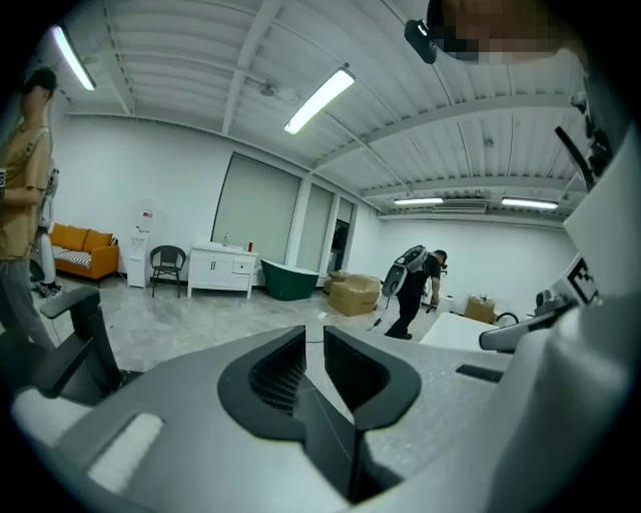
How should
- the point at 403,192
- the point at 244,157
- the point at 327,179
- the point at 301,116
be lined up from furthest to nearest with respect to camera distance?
the point at 327,179 > the point at 403,192 > the point at 244,157 > the point at 301,116

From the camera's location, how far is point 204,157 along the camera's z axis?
6.690 feet

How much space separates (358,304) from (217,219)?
2979 millimetres

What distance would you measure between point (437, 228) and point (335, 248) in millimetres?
3170

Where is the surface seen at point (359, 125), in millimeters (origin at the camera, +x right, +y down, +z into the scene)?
(587, -1896, 1797)

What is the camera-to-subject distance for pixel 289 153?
8.918ft

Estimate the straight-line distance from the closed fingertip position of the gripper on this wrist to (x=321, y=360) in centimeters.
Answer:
154.0

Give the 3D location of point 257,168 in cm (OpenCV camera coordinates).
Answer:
(-125.4, -174.4, 273.0)

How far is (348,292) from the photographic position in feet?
8.535

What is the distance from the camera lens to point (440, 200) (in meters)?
2.705

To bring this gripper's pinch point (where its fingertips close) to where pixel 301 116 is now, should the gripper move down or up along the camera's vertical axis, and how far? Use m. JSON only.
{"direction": "up", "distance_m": 1.707}

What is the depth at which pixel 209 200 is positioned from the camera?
226.0cm

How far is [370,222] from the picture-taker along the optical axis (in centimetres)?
483.5

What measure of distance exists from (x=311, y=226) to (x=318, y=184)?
107.1 cm

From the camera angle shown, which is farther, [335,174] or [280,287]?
[335,174]

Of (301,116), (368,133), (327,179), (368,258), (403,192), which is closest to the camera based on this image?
(301,116)

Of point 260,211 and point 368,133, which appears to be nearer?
point 368,133

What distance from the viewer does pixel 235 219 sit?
8.675 ft

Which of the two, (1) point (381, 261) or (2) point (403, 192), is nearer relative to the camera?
(2) point (403, 192)

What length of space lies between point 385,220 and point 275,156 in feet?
13.689

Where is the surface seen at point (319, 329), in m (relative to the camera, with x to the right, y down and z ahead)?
(0.010, 1.021, 1.923)

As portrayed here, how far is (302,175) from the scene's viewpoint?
3255 mm

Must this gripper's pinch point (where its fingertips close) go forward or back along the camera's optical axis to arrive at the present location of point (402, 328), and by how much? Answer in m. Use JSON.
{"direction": "forward", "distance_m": 1.678}

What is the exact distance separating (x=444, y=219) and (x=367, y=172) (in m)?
2.788

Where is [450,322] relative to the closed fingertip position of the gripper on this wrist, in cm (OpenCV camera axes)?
(141.1, 68.8, 114.2)

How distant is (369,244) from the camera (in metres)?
4.945

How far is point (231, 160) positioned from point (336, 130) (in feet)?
6.514
